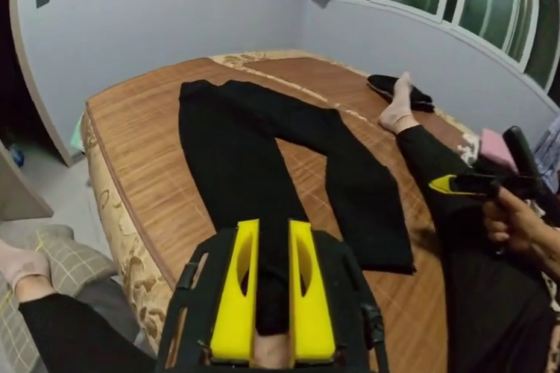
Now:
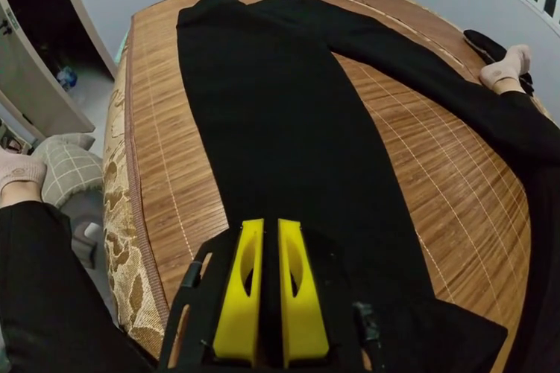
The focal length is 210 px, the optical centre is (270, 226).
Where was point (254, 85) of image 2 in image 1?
[226, 188]
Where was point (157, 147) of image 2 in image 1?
[175, 239]
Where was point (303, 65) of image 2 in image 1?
[254, 164]
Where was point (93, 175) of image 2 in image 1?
[99, 266]
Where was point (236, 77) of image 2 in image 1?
[211, 182]
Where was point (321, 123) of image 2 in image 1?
[276, 209]
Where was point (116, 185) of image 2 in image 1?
[147, 274]
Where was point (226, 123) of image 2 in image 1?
[217, 220]
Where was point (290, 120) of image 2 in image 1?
[256, 211]
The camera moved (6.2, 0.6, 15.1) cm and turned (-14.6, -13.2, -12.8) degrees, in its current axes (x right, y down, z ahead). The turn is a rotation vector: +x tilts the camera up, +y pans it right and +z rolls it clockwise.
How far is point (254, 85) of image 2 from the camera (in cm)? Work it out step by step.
In image 1: (226, 188)
Lens distortion: too large to triangulate
Depth ~ 27.0 cm
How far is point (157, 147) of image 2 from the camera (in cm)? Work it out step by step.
In image 1: (175, 239)
Lens distortion: too large to triangulate
Depth ~ 24.0 cm
